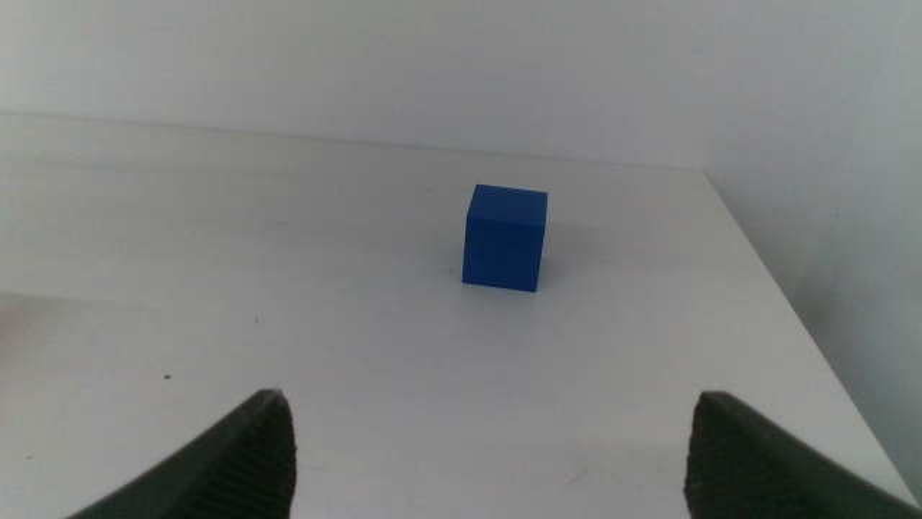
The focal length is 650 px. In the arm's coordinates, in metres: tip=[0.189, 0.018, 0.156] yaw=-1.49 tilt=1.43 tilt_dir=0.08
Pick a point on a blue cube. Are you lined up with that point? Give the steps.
Blue cube: pixel (506, 237)
Where the gripper would land, going straight down: below the picture
Gap right in the picture ≈ 0.027 m
Gap up in the picture ≈ 0.289 m
Picture right, in the arm's axes = (cos(yaw), sin(yaw)) = (cos(-1.49), sin(-1.49)) = (0.081, -0.997)
Picture up, in the arm's axes = (-sin(yaw), cos(yaw)) = (0.997, 0.081)
Move = gap right · picture right + gap up · picture up = 0.027 · (0.081, -0.997) + 0.289 · (0.997, 0.081) = (0.290, -0.004) m
Goal = tip + move = (0.189, 0.018) + (0.290, -0.004) = (0.479, 0.014) m
Distance to move = √(0.290² + (-0.004)²) = 0.290 m
Lined up (within 0.02 m)? 0.290 ≥ 0.02, so no
